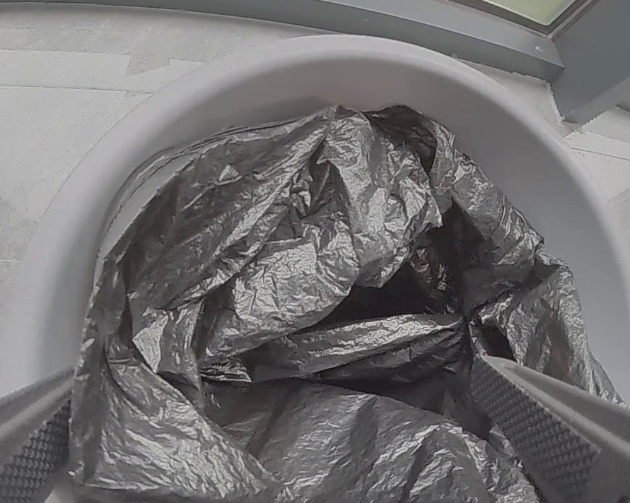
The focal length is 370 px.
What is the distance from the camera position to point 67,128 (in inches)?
11.47

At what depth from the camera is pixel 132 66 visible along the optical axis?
320mm

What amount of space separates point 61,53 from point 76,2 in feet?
0.238

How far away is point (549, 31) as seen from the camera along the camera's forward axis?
48.8 centimetres

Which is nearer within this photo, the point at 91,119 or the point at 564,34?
the point at 91,119

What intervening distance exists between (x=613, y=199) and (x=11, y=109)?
847mm

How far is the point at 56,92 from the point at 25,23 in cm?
11.5

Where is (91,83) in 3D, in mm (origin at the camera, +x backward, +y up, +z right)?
(-304, 163, -226)

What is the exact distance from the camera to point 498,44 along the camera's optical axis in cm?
44.1

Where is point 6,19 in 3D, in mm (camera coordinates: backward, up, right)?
(-279, 250, -354)

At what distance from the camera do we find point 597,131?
0.550 meters

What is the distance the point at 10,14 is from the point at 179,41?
0.215 meters

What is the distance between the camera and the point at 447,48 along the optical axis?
0.440m

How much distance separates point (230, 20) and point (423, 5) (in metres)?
0.258

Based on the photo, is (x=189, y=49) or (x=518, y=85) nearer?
(x=189, y=49)

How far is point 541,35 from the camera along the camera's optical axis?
1.601 feet

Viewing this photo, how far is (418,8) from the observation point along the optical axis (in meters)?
0.404

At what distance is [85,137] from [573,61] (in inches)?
26.92

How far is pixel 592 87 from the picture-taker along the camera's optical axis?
17.57 inches

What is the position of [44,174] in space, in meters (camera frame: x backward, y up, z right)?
(-0.279, 0.062, -0.247)
